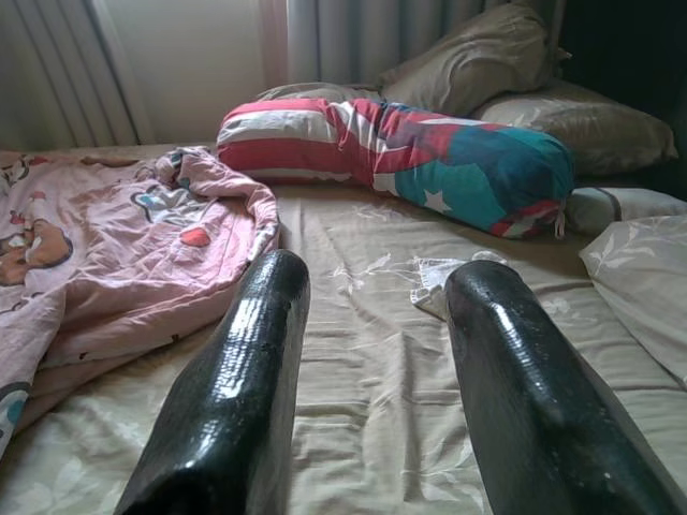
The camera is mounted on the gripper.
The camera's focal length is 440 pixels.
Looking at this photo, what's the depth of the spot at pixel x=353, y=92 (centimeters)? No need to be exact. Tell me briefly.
From where the picture was taken, the spot at pixel x=353, y=92 is about 120 centimeters away.
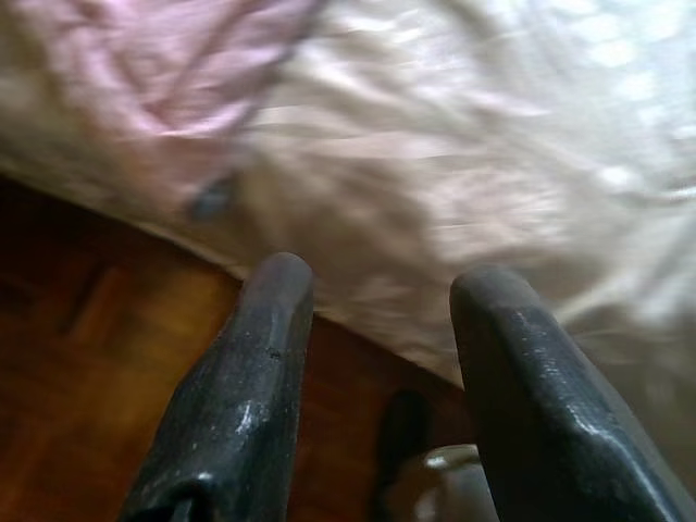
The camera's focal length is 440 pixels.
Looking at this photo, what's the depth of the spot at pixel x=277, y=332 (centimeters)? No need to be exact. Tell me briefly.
From where the picture was taken, the spot at pixel x=277, y=332 is about 7 centimeters away.
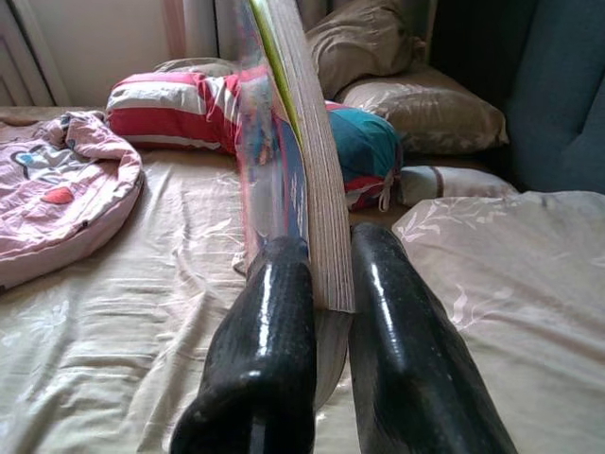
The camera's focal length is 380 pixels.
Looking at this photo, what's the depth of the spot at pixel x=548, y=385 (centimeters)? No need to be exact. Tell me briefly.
From where the picture was taken, the spot at pixel x=548, y=385 is about 37 centimeters away.
